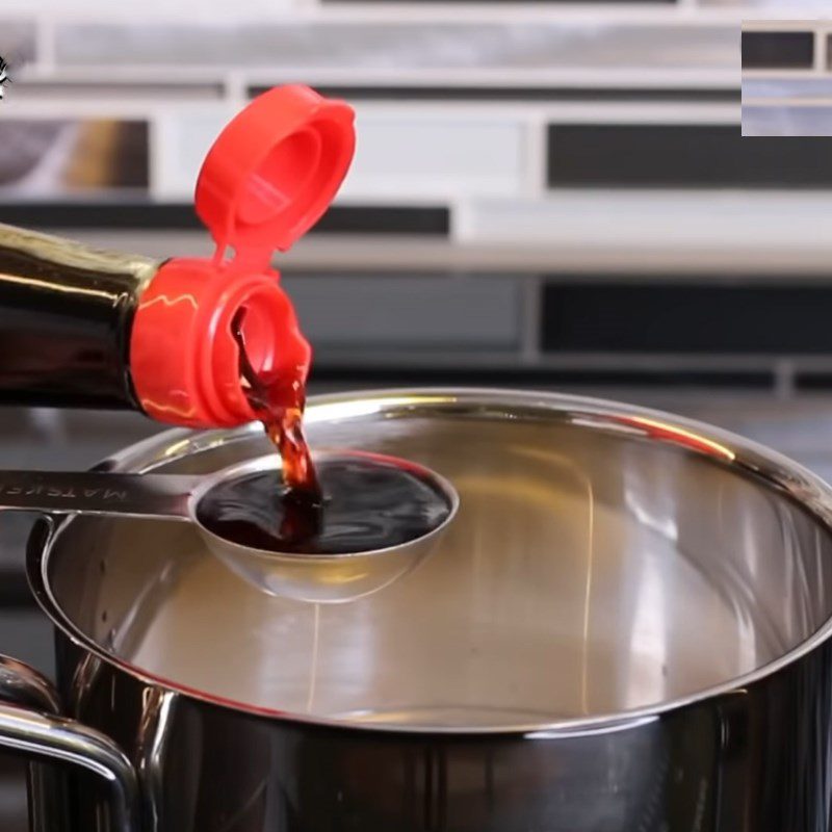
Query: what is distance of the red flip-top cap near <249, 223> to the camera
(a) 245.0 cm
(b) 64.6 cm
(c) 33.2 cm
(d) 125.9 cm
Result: (c) 33.2 cm
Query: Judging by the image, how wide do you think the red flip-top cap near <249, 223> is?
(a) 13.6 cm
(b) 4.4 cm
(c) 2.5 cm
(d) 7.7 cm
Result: (c) 2.5 cm
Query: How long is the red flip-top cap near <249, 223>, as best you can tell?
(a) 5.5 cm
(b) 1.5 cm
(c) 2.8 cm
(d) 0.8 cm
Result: (a) 5.5 cm
